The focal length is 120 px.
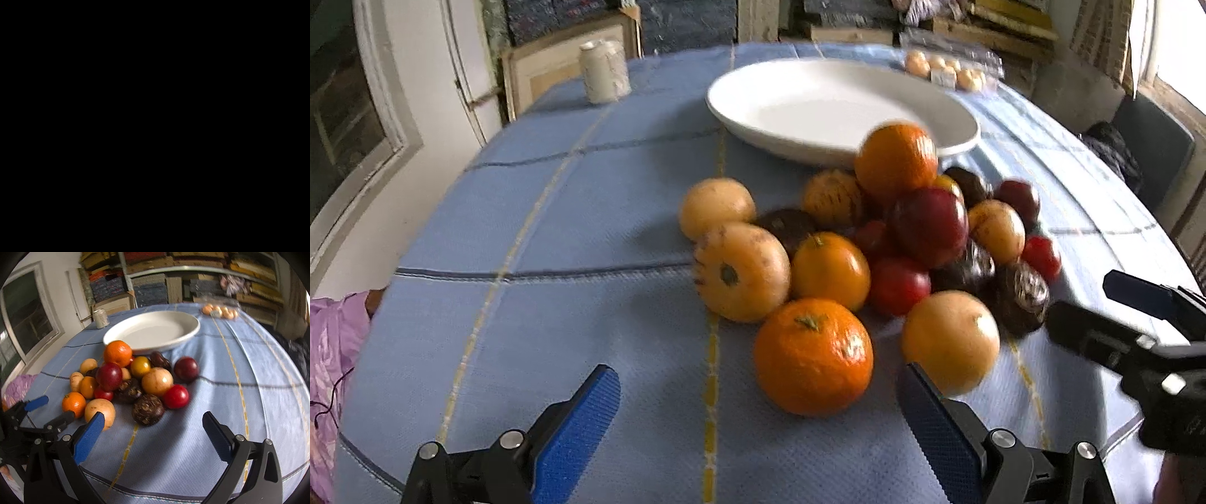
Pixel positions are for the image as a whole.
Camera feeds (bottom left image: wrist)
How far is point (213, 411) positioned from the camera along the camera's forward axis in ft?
0.463

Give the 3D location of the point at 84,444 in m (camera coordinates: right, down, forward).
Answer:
(-0.050, 0.046, 0.066)

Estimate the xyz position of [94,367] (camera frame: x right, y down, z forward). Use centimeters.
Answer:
(-13.0, -2.8, 24.1)

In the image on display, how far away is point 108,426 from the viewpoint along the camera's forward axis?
139 millimetres

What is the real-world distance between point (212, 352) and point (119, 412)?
20.8 centimetres

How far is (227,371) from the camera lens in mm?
183

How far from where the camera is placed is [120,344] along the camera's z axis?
174mm

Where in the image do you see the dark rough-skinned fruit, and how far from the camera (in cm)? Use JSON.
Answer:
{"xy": [148, 409], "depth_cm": 14.0}

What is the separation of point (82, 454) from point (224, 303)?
56.0 cm

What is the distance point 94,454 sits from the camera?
12.4cm

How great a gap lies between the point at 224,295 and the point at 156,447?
1.473 meters

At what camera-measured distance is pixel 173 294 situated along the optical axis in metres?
1.090

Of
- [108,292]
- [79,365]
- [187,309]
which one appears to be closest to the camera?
[79,365]

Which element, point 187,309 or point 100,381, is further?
point 187,309

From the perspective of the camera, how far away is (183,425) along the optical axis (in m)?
0.132

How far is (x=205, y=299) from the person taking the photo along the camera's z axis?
15.08 inches

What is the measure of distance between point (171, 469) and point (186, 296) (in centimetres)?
154.5

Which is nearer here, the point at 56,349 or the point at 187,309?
the point at 187,309
